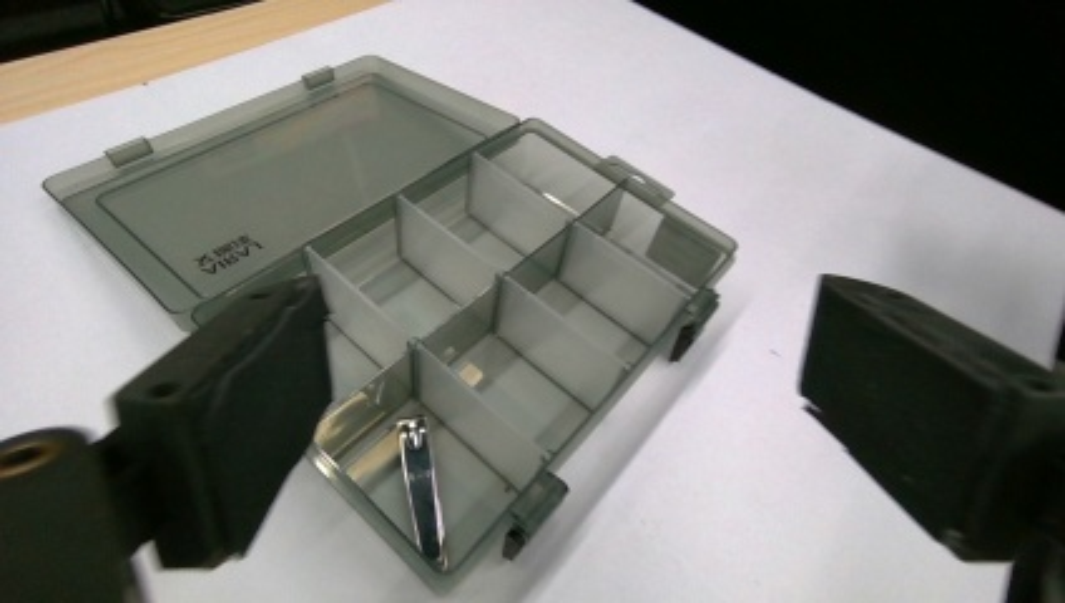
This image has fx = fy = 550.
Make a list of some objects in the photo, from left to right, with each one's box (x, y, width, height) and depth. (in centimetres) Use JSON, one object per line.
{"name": "gray plastic compartment box", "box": [45, 58, 691, 532], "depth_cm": 23.2}
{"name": "silver nail clipper", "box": [397, 417, 50, 151], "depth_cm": 20.9}

